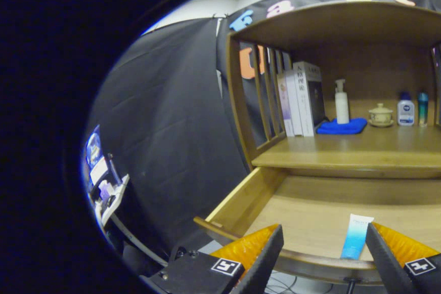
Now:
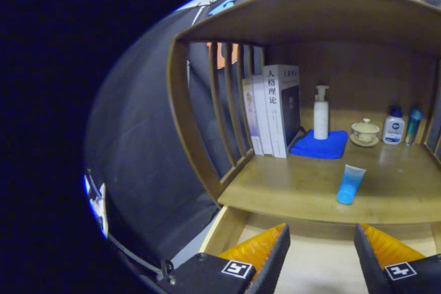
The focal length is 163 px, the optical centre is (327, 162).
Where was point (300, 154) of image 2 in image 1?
[326, 132]
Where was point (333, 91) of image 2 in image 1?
[349, 86]
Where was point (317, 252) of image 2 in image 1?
[342, 214]
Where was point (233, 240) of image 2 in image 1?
[258, 205]
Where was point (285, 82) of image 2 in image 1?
[311, 76]
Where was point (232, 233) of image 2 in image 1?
[260, 196]
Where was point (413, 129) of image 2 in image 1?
[424, 111]
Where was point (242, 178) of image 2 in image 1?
[275, 149]
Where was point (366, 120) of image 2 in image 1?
[380, 104]
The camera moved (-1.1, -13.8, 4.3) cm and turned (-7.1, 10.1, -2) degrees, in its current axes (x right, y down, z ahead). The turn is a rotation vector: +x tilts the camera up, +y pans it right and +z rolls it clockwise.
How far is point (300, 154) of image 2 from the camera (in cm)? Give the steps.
Match in image 1: (326, 132)
Lens distortion: too large to triangulate
Estimated depth ≈ 42.6 cm
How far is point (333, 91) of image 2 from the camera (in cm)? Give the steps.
Match in image 1: (349, 86)
Lens distortion: too large to triangulate
Estimated depth ≈ 44.3 cm
